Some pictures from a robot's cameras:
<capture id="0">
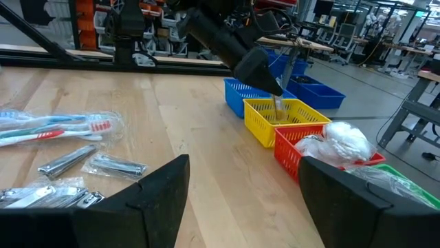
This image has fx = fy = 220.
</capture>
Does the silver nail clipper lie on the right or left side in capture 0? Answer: left
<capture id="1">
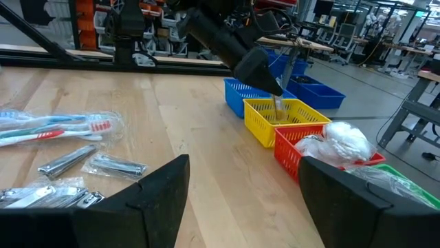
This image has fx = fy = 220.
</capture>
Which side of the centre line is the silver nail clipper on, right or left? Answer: left
